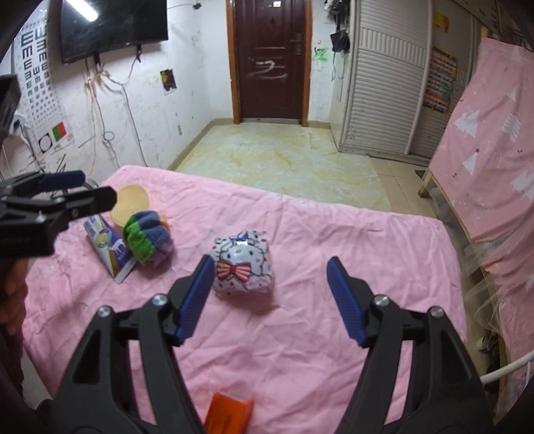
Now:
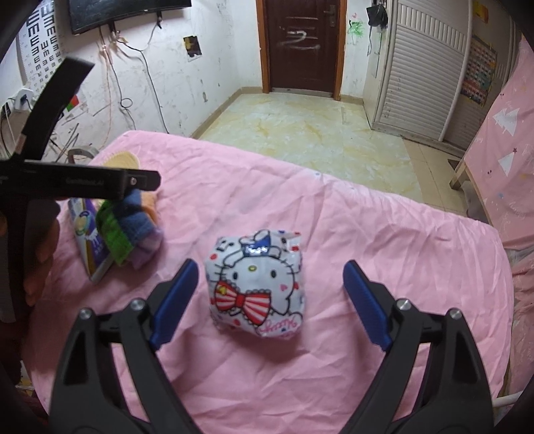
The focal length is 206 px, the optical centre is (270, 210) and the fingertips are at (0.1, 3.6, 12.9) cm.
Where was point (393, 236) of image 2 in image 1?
[333, 231]
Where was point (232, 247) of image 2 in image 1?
[225, 241]
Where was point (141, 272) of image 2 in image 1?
[159, 269]
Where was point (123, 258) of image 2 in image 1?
[147, 258]
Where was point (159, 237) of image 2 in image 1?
[172, 243]
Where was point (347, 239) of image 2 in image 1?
[299, 236]
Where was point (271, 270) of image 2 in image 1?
[249, 250]
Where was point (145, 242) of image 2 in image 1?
[163, 246]
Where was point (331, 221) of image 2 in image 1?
[288, 226]
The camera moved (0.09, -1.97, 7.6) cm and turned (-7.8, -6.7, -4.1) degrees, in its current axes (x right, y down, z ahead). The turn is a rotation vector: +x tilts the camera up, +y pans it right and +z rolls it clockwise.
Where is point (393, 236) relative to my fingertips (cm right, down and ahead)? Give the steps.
In image 1: (333, 231)
Lens distortion: too large to triangulate
Estimated depth: about 13.4 cm
Right of the camera: about 9.3 cm
Down from the camera: about 2.0 cm
Offset = (right, down, depth) - fingertips = (9.3, 2.0, 13.4) - (0.1, 3.6, 12.9) = (9.2, -1.6, 0.5) cm
Is that point where the fingertips would close? no
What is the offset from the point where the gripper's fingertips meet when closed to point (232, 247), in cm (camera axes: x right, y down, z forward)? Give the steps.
In image 1: (225, 241)
Lens distortion: small
With the camera's turn undone = (225, 241) rotated by (7.8, 6.7, 4.1) degrees = (249, 210)
Parallax in y = 210 - 247 = -37 px
Pixels from centre = 210 - 210 = 0 px
Depth = (focal length * move down - pixels from centre * move ahead) / parallax = (206 * (-1.97) - 0 * 7.6) / (-37) = (-405.82 - 0) / (-37) = -405.82 / (-37) = 11.0 cm
Right of the camera = (x - centre x) * depth / focal length = (232 - 270) * 11.0 / 206 = -2.0 cm
Down from the camera = (y - centre y) * depth / focal length = (247 - 210) * 11.0 / 206 = 2.0 cm
Offset = (right, down, depth) - fingertips = (-2.0, 2.0, 11.0) - (0.1, 3.6, 12.9) = (-2.1, -1.6, -1.9) cm
Is that point where the fingertips would close? no
